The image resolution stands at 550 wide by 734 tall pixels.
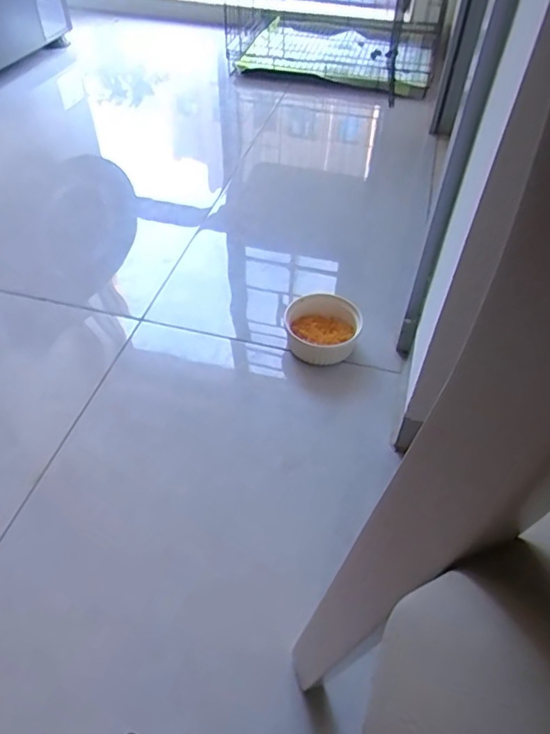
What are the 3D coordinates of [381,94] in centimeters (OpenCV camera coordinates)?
(29.8, -76.5, 148.0)

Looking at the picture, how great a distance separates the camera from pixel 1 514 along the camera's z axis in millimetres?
656

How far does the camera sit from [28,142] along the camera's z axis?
4.929 feet

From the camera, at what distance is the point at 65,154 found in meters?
1.56

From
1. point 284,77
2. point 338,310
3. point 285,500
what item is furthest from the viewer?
point 284,77

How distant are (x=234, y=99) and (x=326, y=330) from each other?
1293 millimetres

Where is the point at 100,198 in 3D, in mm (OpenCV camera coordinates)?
(-523, -506, 1581)

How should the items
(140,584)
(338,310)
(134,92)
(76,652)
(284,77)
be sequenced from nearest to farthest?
1. (76,652)
2. (140,584)
3. (338,310)
4. (284,77)
5. (134,92)

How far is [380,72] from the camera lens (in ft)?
4.78

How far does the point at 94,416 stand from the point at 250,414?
0.23 meters

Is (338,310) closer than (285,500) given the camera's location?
No

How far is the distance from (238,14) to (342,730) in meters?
1.87

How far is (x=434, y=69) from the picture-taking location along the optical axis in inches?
59.26

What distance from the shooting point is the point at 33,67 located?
163.6 cm

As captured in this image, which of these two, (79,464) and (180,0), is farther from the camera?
(180,0)

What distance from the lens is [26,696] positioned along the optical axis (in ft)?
1.72

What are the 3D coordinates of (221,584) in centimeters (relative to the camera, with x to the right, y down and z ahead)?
(-6.4, 25.7, 62.4)

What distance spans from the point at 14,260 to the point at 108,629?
3.372 feet

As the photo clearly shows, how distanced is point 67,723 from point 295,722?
221 millimetres

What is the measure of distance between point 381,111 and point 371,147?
0.26m

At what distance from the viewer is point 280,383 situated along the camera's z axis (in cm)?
80.2

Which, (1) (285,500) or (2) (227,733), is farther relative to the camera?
(1) (285,500)

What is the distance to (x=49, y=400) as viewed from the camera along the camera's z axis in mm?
786
